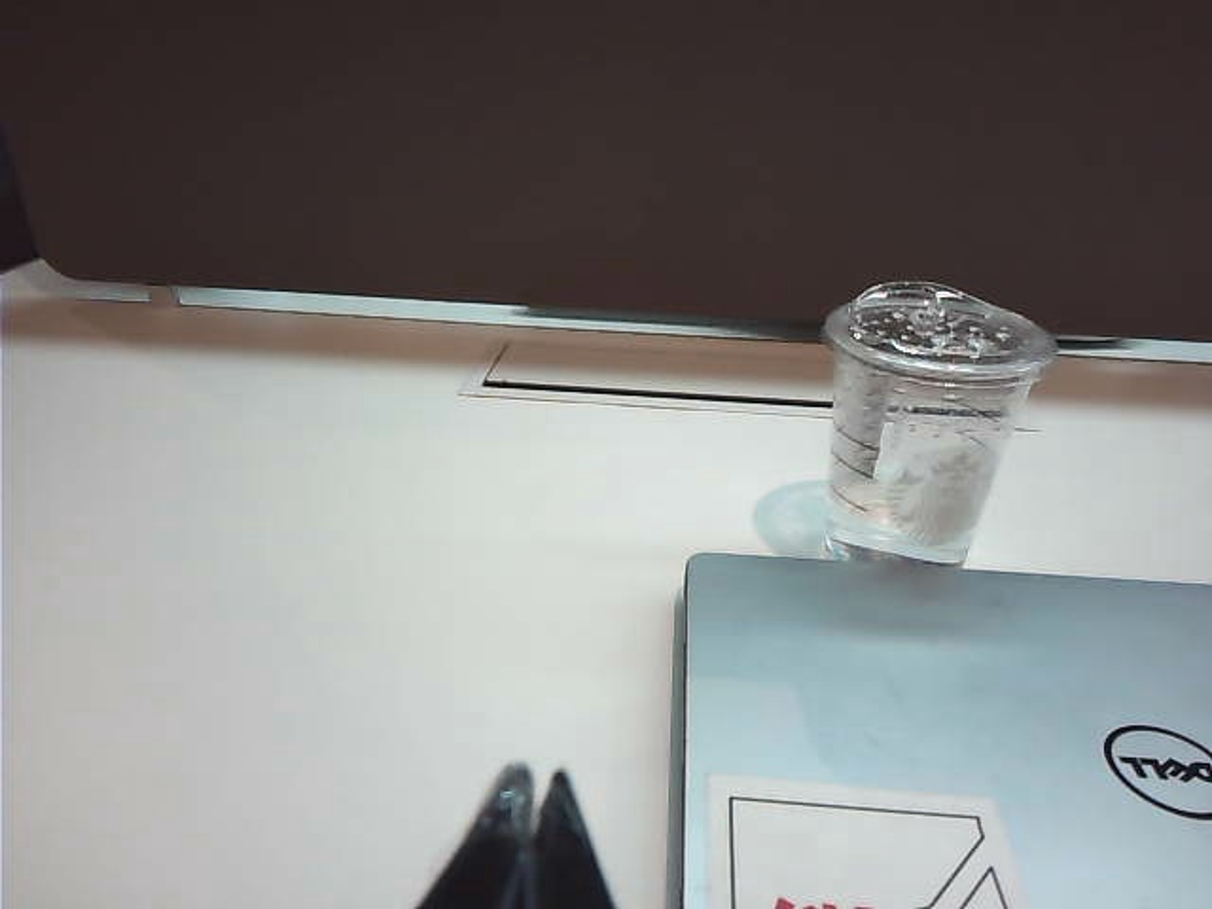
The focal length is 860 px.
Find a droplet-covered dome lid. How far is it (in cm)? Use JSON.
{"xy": [923, 330], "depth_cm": 36.5}
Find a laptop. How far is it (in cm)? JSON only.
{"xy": [906, 737], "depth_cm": 29.9}
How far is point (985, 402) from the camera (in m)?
0.348
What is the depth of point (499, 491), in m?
0.480
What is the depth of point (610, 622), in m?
0.379
